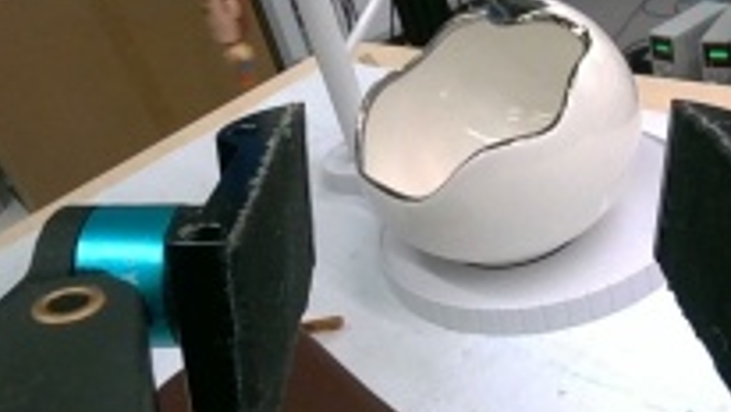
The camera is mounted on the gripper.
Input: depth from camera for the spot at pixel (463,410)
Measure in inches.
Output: 12 inches.
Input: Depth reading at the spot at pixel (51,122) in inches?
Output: 76 inches.
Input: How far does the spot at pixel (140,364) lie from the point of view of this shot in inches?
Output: 3 inches.
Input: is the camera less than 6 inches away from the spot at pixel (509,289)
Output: No.
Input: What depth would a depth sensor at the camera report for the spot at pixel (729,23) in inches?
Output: 66 inches.
